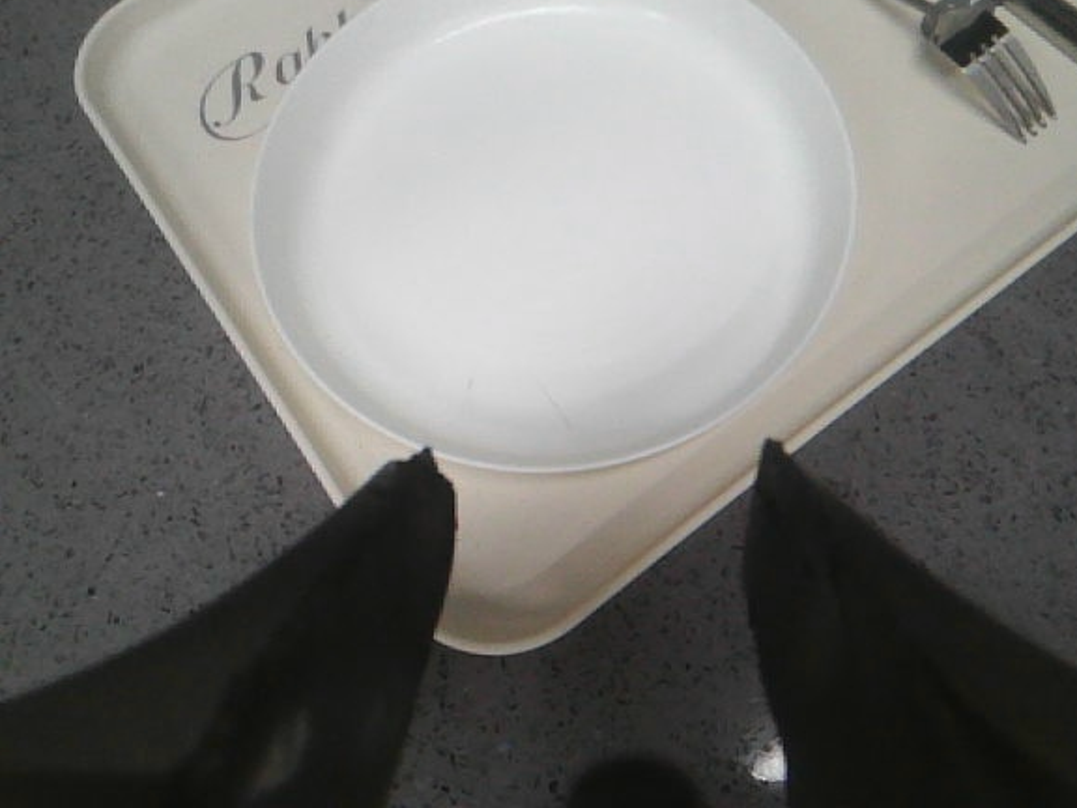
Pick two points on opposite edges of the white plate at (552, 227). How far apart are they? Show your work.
Physical size: about 18.3 cm
Edge pixels: (255, 209), (851, 209)
Size in the image = 851 - 255 = 596 px
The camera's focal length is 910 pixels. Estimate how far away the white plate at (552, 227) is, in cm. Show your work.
Depth = focal length * physical size / size in the image = 910 * 18.3 / 596 = 27.9 cm
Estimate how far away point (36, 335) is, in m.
0.292
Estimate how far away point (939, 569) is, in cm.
25.0
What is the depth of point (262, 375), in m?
0.268
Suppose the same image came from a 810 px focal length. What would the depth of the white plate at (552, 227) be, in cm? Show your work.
Depth = focal length * physical size / size in the image = 810 * 18.3 / 596 = 24.9 cm
